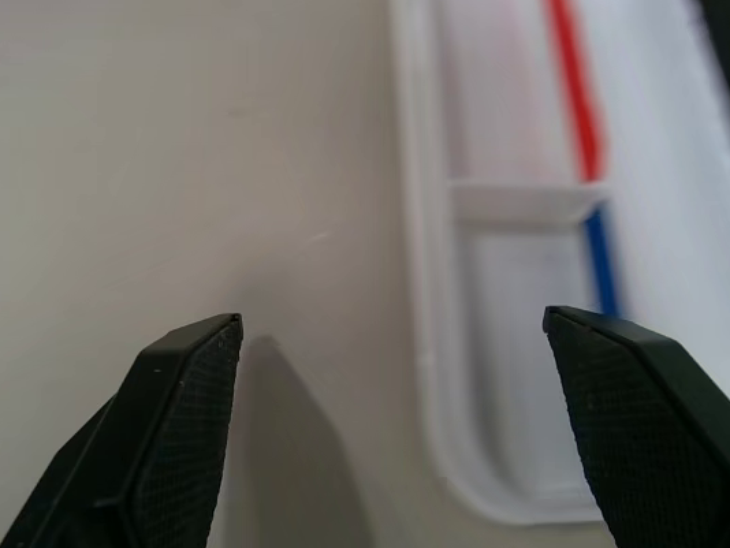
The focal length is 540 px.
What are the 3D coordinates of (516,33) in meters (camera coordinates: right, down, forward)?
(0.039, -0.062, 0.139)

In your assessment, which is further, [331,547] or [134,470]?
[331,547]

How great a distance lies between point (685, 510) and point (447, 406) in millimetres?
49

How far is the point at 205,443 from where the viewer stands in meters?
0.078

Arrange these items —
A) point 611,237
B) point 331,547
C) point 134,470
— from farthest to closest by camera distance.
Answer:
point 611,237 > point 331,547 > point 134,470

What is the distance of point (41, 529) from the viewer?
0.054m

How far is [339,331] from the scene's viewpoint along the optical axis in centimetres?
11.1

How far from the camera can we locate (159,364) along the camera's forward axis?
0.236ft

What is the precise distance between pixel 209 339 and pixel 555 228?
80mm

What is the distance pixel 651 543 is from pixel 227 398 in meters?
0.066

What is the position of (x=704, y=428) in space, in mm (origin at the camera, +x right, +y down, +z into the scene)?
(39, 18, 61)

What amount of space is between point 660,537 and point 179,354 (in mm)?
66

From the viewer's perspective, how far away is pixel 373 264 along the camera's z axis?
11.5 centimetres

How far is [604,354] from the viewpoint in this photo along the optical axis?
8.0 centimetres

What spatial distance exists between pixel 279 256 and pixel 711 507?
8.5 cm

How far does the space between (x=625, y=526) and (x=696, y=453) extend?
19 millimetres

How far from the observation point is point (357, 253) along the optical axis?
116mm

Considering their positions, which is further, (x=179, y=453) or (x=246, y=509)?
(x=246, y=509)

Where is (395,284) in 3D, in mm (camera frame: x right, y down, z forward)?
(6, 2, 114)

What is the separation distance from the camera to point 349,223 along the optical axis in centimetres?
11.8

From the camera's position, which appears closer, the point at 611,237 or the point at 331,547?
the point at 331,547

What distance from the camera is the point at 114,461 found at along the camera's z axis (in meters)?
0.059

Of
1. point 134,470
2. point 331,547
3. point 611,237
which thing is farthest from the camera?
point 611,237
